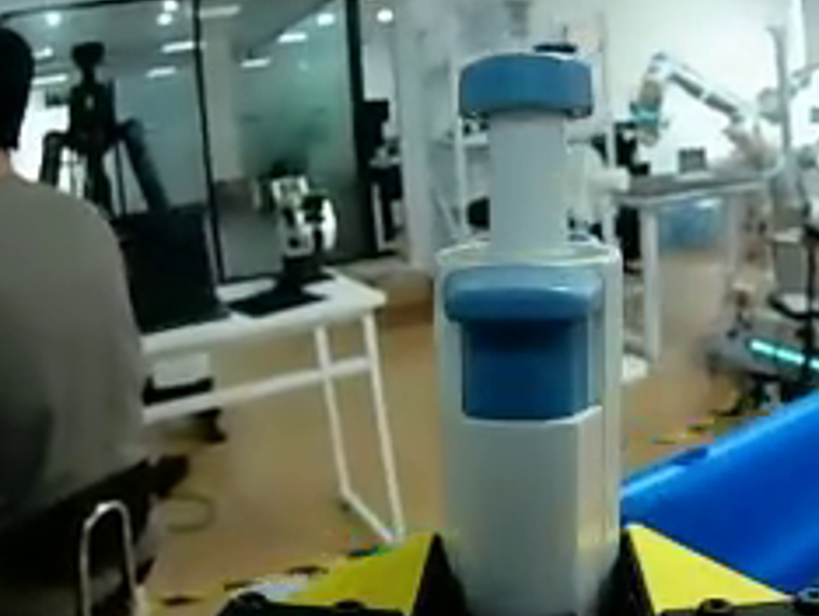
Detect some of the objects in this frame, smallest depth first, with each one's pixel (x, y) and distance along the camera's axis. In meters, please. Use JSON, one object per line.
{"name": "black computer monitor", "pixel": [166, 253], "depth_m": 1.710}
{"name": "white table", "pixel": [337, 299], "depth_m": 1.744}
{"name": "white table", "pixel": [652, 194], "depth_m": 3.128}

